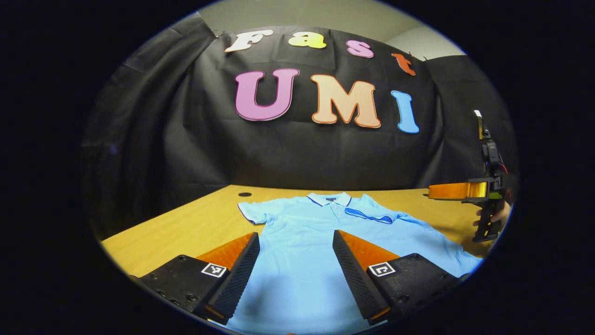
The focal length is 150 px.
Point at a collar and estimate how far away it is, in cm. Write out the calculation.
Position in the image: (319, 198)
Edge pixels: (310, 199), (351, 199)
Apparent size = 351 - 310 = 41 px
Real size ≈ 14.4 cm
Depth = focal length · real size / apparent size = 150 · 14.4 / 41 = 52.7 cm
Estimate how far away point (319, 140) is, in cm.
62.3
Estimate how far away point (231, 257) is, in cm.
8.3
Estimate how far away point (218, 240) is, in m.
0.215
